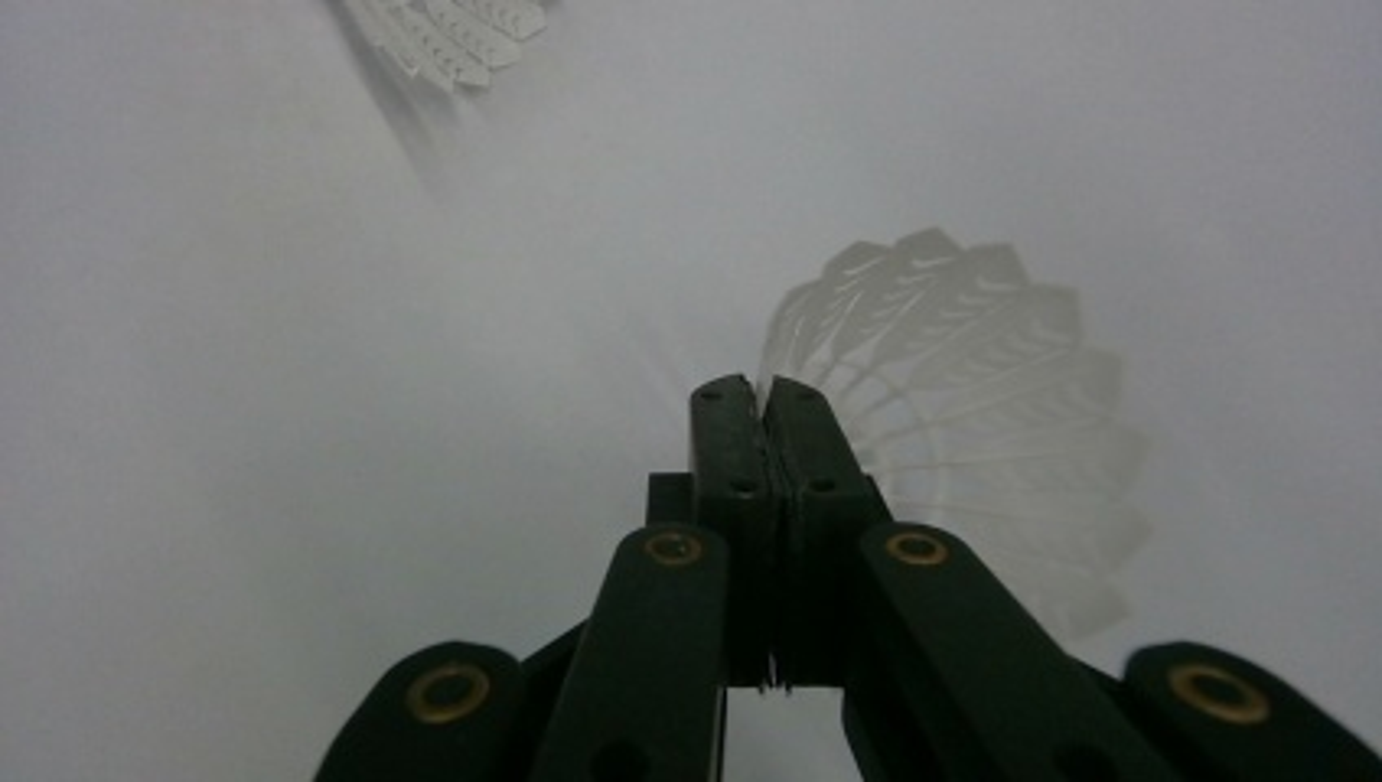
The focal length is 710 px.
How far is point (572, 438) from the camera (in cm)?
16.7
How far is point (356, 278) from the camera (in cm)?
17.6
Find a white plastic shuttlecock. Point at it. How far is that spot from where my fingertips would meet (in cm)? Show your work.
Where the fingertips would meet: pixel (745, 431), depth ~ 11.2 cm
White plastic shuttlecock: pixel (937, 350), depth ~ 17.5 cm
Ahead = object depth - fingertip depth = 17.5 - 11.2 = 6.3 cm
Right of the fingertips ~ 5.2 cm
Down from the fingertips ~ -1.6 cm
Straight-line distance = sqrt(ahead**2 + right**2 + down**2) = sqrt(6.3**2 + 5.2**2 + (-1.6)**2) = 8.3 cm
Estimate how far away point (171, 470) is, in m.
0.163
